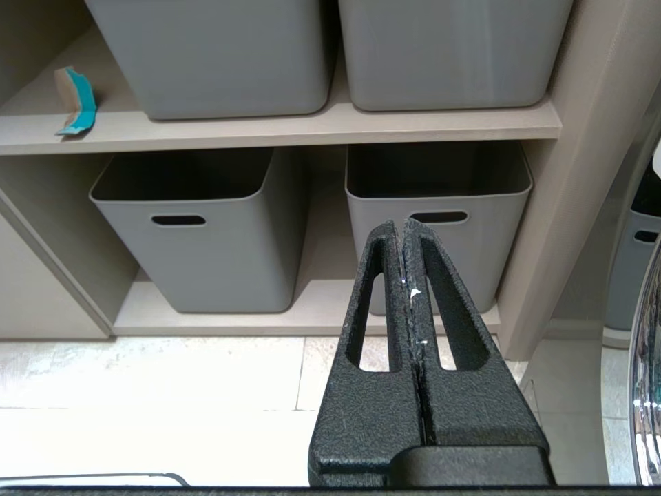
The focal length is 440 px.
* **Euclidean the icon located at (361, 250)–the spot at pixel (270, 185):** Not in view.
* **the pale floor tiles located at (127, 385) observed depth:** 83.2 cm.
